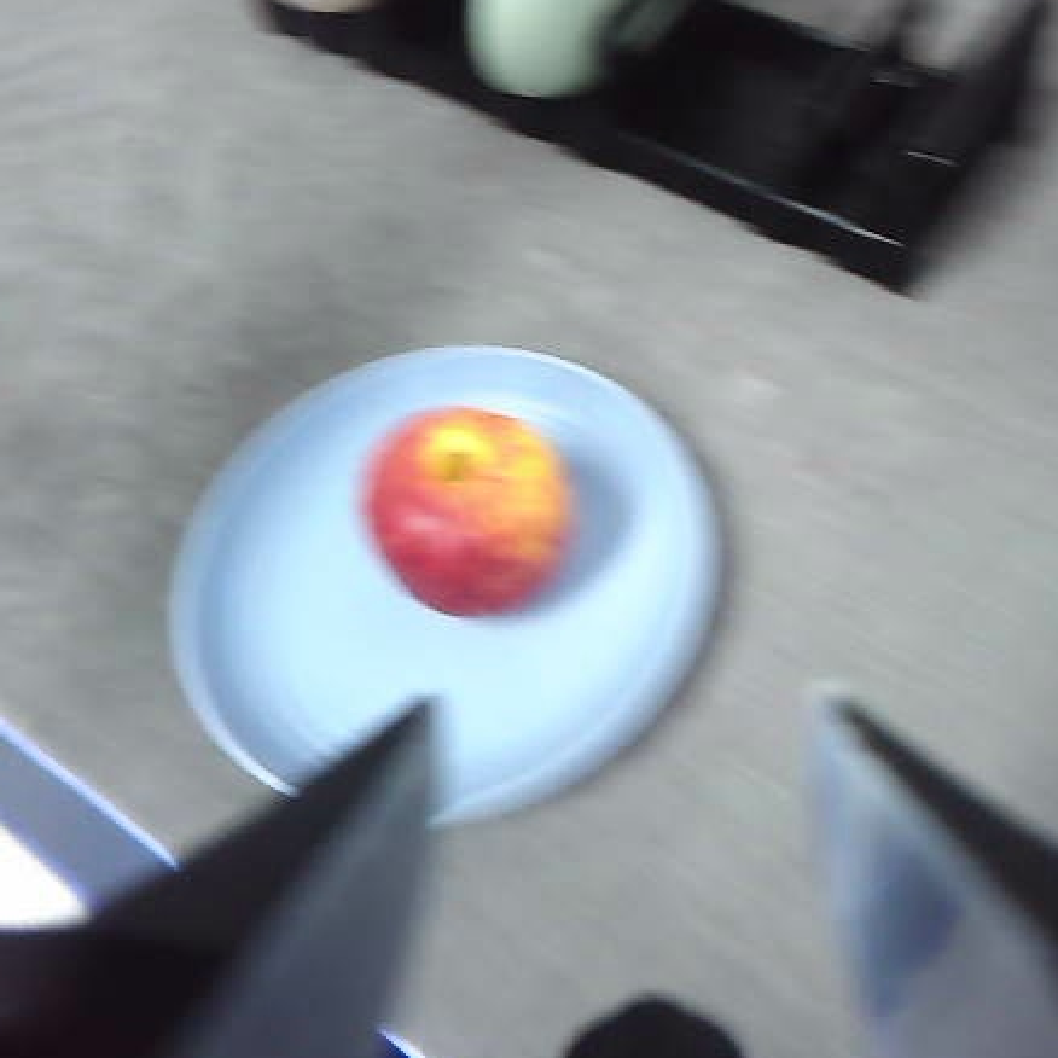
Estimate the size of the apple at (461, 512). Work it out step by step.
Physical span ≈ 7.1 cm
Edge pixels: (363, 512), (573, 512)
Apparent span = 573 − 363 = 210 px
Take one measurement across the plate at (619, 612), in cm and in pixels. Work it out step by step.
Physical span ≈ 21.5 cm
Edge pixels: (190, 524), (707, 637)
Apparent span = √((707 − 190)² + (637 − 524)²) = 529 px
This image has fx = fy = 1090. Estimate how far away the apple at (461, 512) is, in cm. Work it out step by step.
Depth = focal length × physical span ÷ apparent span = 1090 × 7.1 ÷ 210 = 36.9 cm
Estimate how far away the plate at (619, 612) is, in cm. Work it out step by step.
Depth = focal length × physical span ÷ apparent span = 1090 × 21.5 ÷ 529 = 44.3 cm
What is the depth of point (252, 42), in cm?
61.4
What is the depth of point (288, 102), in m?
0.59
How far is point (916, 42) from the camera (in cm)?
52.6
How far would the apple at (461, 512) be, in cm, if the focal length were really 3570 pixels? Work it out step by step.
Depth = focal length × physical span ÷ apparent span = 3570 × 7.1 ÷ 210 = 120.7 cm
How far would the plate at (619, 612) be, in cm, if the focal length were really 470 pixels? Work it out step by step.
Depth = focal length × physical span ÷ apparent span = 470 × 21.5 ÷ 529 = 19.1 cm
